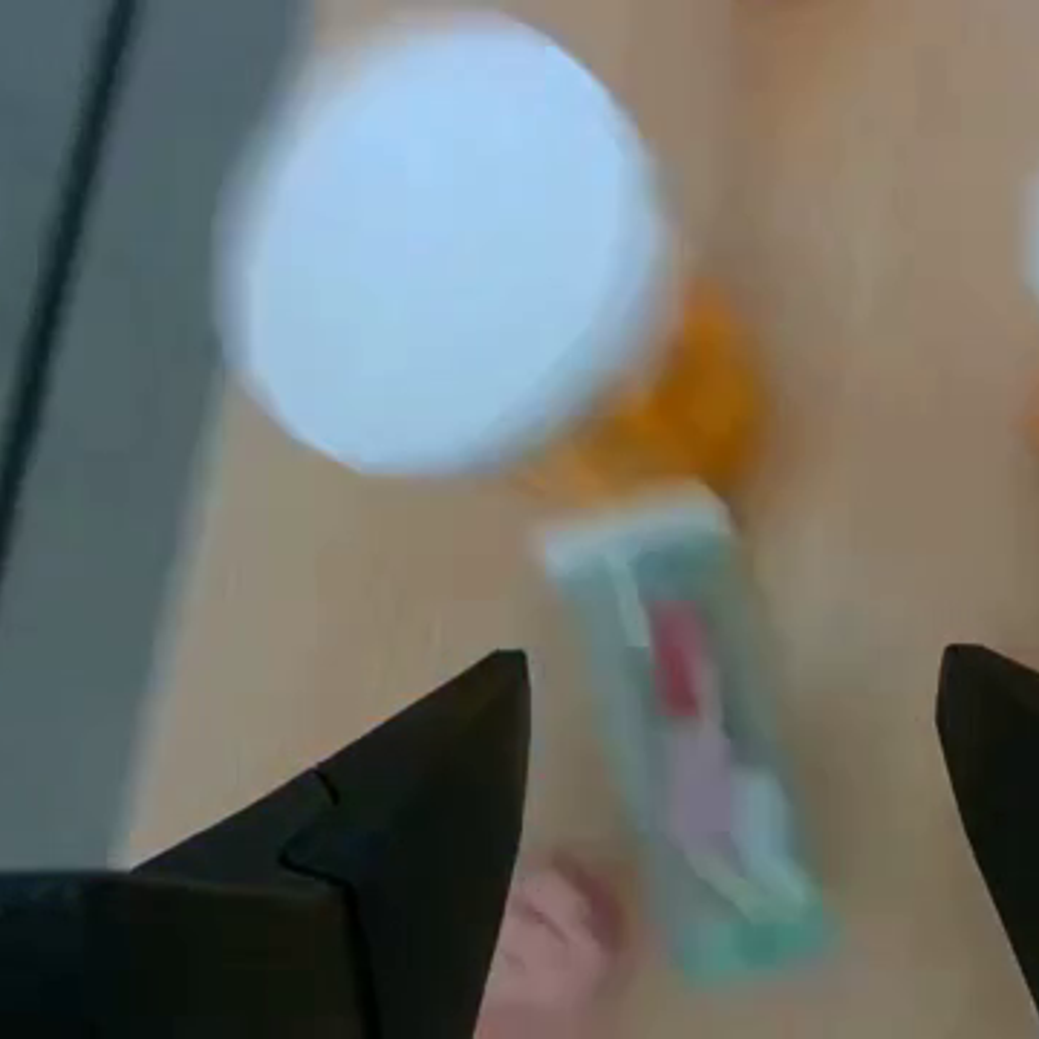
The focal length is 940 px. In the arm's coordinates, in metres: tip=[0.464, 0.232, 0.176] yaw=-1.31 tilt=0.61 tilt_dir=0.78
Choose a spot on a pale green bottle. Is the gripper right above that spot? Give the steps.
Pale green bottle: pixel (685, 734)
Spot straight below the gripper: (780, 690)
Error right in the image ≈ -0.014 m
Error up in the image ≈ -0.006 m
Image right, in the arm's axes = (cos(yaw), sin(yaw)) = (cos(-1.31), sin(-1.31)) = (0.258, -0.966)
Image up, in the arm's axes = (-sin(yaw), cos(yaw)) = (0.966, 0.258)
Move = error right × image right + error up × image up = -0.014 × (0.258, -0.966) + (-0.006) × (0.966, 0.258) = (-0.009, 0.012) m
New position = tip + move = (0.464, 0.232) + (-0.009, 0.012) = (0.455, 0.244) m
Length of the move = √((-0.009)² + 0.012²) = 0.015 m
Lined up (within 0.02 m)? 0.015 < 0.02, so yes
